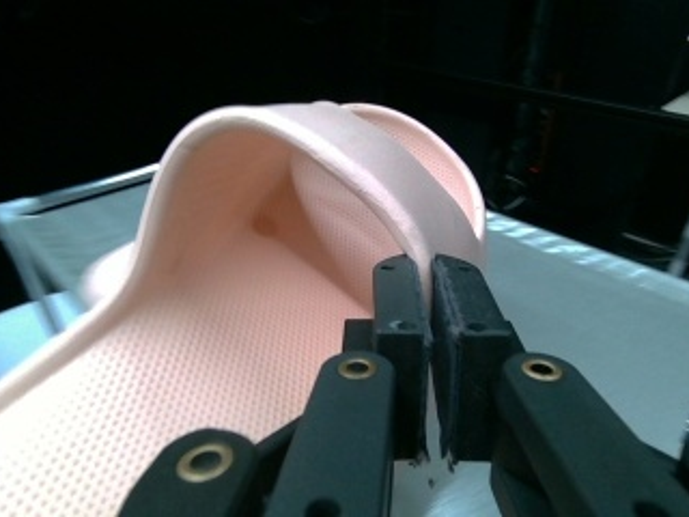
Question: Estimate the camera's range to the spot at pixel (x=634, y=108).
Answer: Somewhere near 100 cm.

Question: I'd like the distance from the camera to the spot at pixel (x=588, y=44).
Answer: The camera is 130 cm from the spot at pixel (x=588, y=44).

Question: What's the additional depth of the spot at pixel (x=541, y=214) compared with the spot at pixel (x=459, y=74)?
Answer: Roughly 56 cm farther from the camera.

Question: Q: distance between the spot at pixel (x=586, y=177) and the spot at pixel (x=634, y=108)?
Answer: About 69 cm apart.

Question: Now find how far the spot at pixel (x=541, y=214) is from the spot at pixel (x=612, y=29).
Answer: Just about 75 cm.

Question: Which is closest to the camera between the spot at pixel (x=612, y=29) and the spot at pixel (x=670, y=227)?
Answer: Looks like the spot at pixel (x=612, y=29).

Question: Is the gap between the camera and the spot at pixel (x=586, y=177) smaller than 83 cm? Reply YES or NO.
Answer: NO

